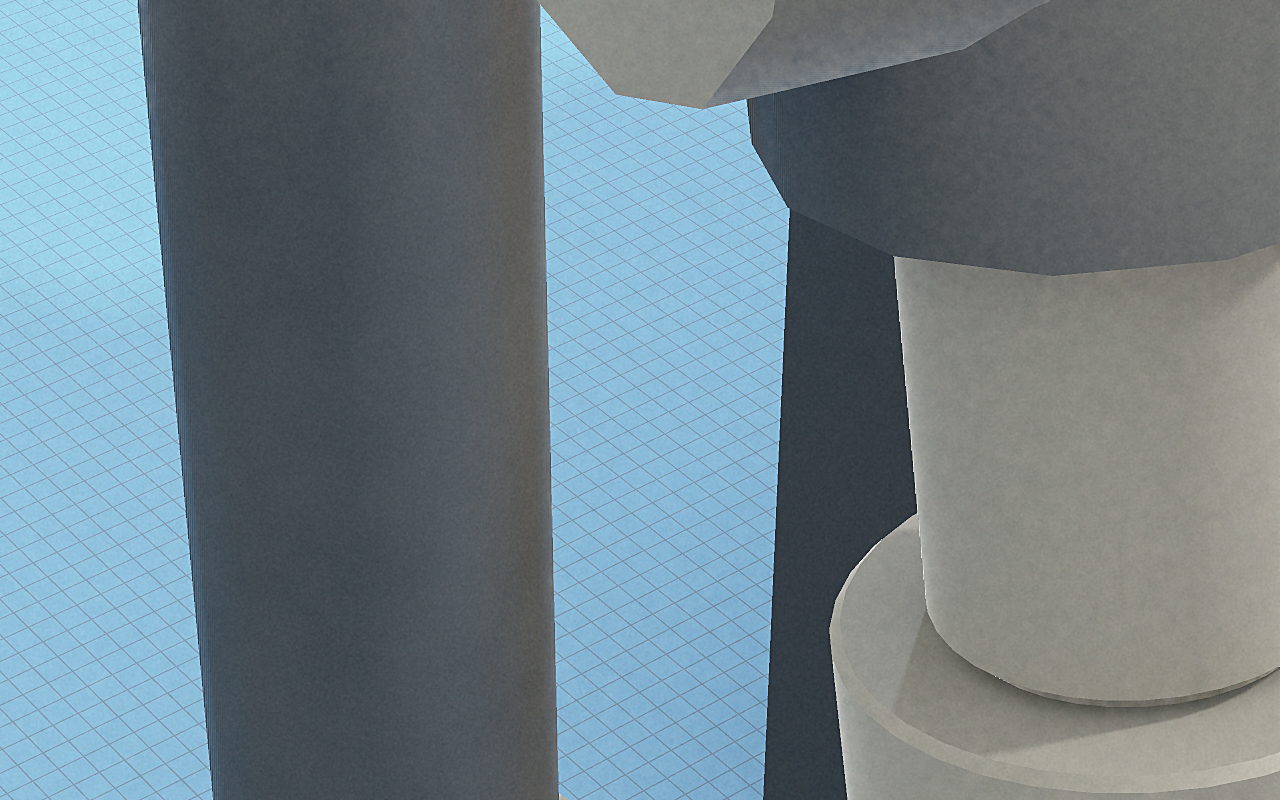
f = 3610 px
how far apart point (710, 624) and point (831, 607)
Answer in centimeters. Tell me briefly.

I get 20.7cm.

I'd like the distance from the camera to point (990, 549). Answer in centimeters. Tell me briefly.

Its depth is about 42.0cm.

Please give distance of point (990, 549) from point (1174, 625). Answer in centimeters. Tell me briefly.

Best guess: 2.3cm.

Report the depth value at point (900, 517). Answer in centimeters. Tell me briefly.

About 98.8cm.

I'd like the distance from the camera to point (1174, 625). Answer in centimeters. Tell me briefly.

Depth: 41.6cm.

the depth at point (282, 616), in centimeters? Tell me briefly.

I'd say 78.0cm.

